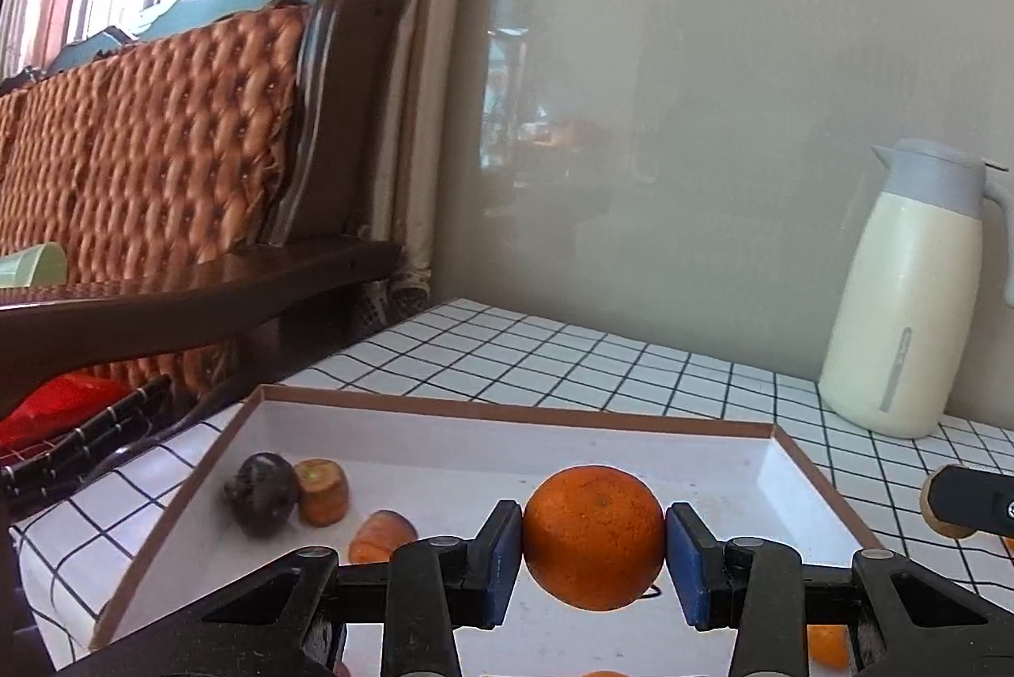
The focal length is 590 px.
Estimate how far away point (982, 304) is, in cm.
55.0
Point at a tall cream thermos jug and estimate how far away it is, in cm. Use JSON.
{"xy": [896, 346], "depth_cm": 46.5}
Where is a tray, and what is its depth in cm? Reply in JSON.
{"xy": [435, 461], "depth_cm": 33.9}
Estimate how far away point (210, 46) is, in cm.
52.7
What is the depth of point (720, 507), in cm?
35.4
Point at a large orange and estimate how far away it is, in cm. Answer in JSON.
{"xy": [593, 528], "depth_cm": 12.9}
